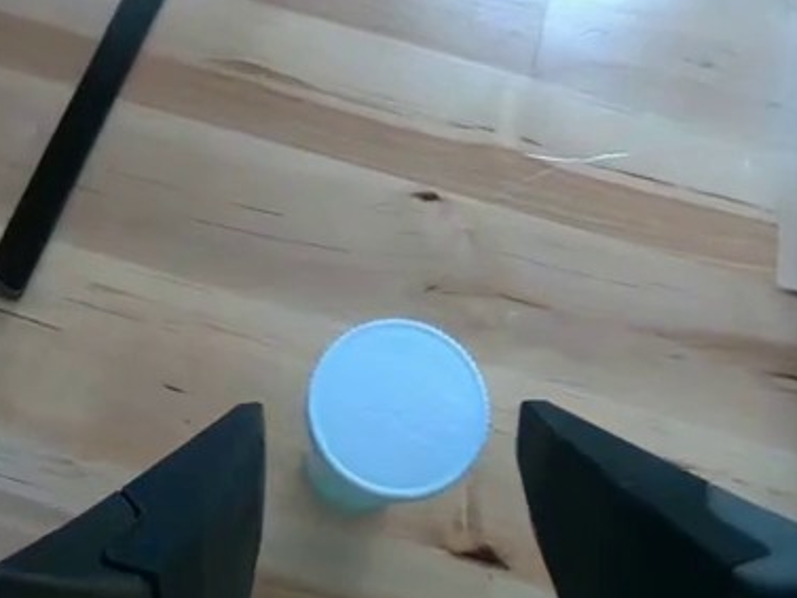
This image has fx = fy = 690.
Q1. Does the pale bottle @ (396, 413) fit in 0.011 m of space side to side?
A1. no

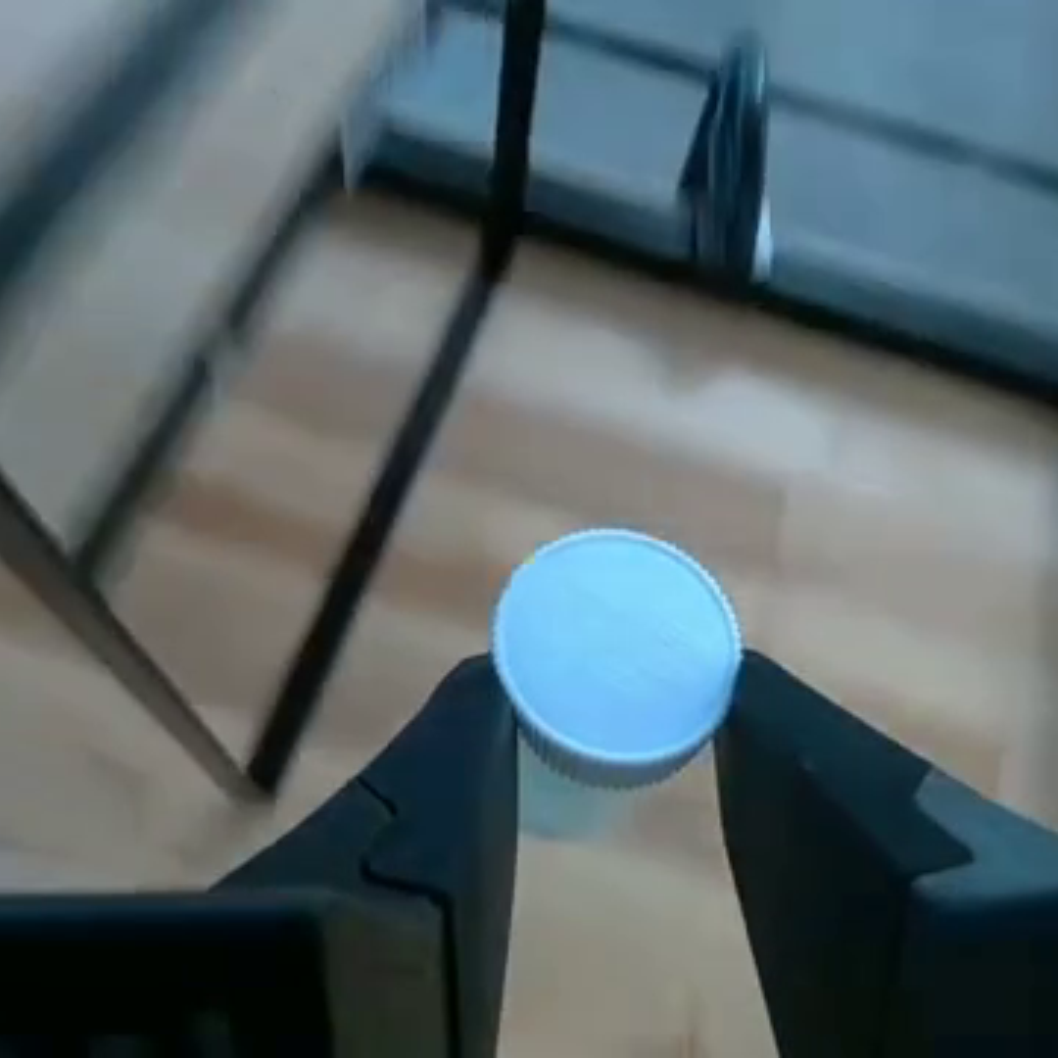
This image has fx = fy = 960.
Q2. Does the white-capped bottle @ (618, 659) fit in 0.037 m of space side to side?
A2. yes

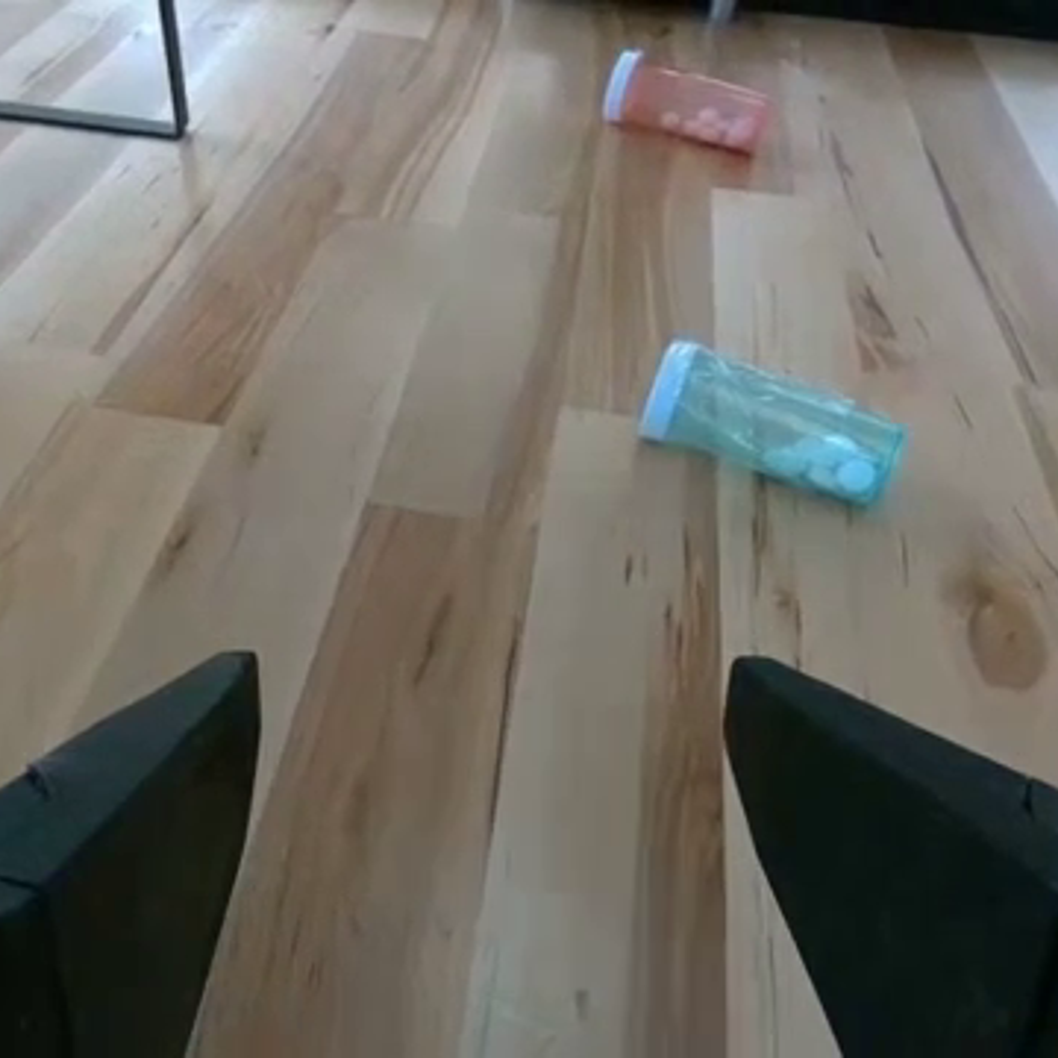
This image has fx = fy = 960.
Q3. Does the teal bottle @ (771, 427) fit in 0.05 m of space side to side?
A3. yes

